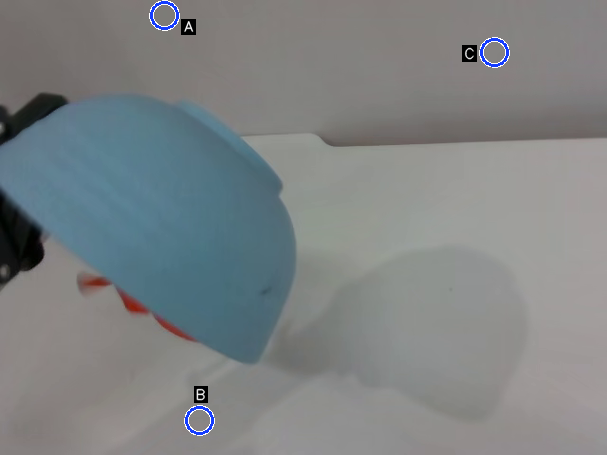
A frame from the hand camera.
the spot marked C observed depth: 0.442 m.
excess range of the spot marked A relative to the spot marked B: 0.205 m.
